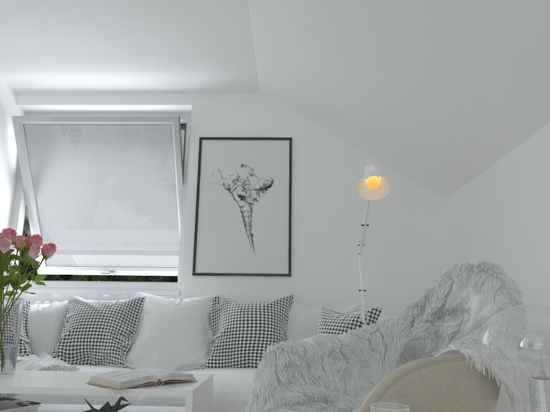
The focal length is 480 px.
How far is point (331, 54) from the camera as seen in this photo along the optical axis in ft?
8.77

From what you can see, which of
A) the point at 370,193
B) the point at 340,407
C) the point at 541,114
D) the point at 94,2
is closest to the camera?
the point at 340,407

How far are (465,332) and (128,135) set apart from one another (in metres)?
2.95

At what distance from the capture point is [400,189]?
3589 mm

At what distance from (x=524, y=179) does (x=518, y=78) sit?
0.58m

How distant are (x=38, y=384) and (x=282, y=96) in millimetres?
2552

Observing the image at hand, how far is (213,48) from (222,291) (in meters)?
1.69

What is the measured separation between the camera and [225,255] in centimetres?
351

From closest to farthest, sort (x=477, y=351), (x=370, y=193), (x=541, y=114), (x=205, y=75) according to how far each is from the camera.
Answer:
(x=477, y=351) < (x=370, y=193) < (x=541, y=114) < (x=205, y=75)

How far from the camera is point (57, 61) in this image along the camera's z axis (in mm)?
3363

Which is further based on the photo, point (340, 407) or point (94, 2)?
point (94, 2)

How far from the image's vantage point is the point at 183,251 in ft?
11.6

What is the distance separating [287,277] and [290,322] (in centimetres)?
55

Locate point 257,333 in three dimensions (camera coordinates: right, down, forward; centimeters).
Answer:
(-10, 75, 281)

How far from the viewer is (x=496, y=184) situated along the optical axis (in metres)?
2.68

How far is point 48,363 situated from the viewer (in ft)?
8.30

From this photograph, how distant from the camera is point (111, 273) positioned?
4.00 m

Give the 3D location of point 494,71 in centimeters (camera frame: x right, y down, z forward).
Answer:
(94, -58, 204)

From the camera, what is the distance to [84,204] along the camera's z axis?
389 centimetres

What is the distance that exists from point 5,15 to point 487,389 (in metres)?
3.14

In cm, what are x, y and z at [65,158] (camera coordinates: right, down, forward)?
(-166, -38, 378)

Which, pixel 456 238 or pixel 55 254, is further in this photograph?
pixel 55 254

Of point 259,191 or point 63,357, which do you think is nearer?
point 63,357
